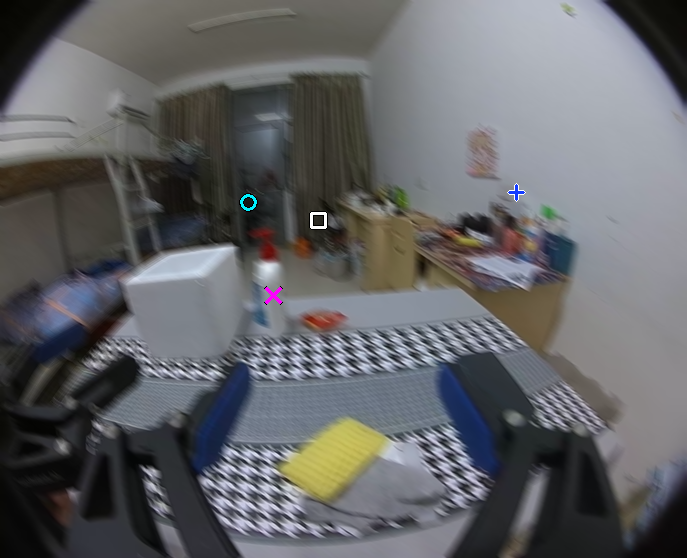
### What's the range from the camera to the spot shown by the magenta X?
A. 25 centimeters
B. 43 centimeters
B

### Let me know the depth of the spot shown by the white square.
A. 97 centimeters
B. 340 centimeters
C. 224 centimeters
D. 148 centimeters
B

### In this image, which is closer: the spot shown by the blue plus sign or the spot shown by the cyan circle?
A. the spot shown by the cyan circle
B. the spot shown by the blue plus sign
B

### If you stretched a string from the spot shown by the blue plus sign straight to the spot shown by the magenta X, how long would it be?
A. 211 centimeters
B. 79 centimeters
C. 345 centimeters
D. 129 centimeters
D

